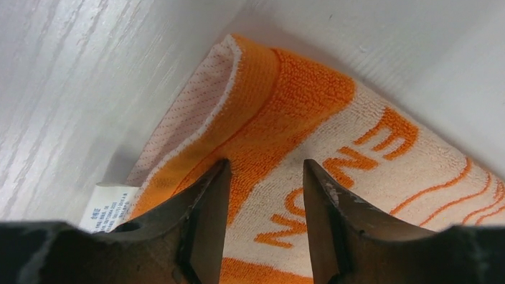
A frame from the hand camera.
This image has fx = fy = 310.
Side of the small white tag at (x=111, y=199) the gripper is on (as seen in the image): right
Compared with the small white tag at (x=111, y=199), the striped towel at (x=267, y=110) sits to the right in the photo.
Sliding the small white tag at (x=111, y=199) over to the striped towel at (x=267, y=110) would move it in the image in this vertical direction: up.
